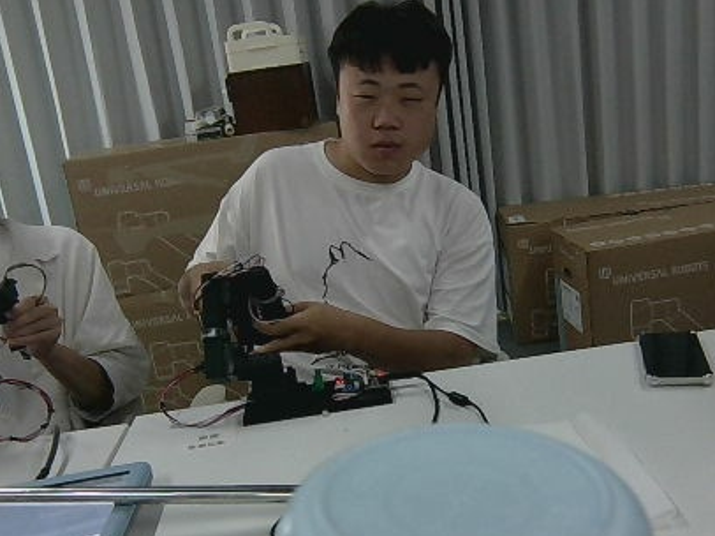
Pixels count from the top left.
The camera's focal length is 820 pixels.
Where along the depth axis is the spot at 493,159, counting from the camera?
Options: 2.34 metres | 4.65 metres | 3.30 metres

3.30 metres

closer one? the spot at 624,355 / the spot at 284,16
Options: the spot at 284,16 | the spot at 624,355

the spot at 624,355

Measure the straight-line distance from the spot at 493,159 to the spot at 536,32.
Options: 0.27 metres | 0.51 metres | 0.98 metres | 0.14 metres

0.51 metres

